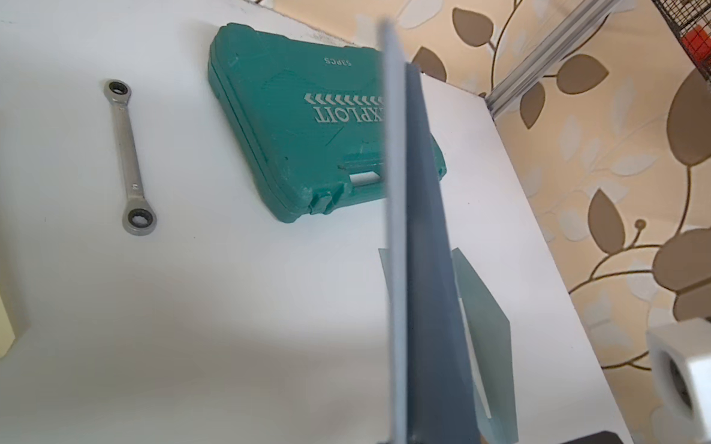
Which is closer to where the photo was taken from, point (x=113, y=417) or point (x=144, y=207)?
point (x=113, y=417)

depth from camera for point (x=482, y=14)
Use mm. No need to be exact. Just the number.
673

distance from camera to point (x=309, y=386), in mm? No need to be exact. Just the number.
337

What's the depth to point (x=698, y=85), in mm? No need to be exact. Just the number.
562

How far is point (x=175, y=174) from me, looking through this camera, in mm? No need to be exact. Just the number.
370

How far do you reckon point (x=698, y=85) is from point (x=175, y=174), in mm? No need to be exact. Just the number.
723

